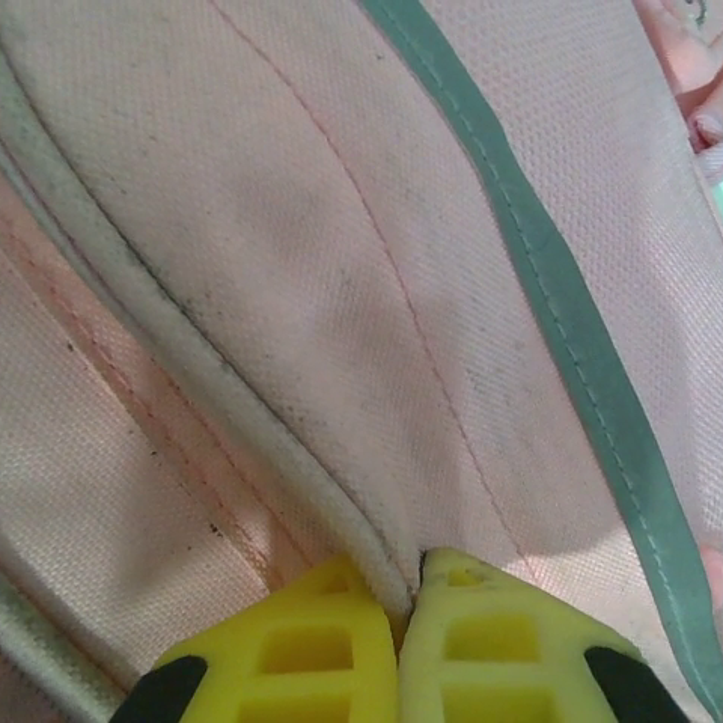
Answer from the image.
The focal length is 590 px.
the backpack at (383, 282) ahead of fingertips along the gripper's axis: 1.6 cm
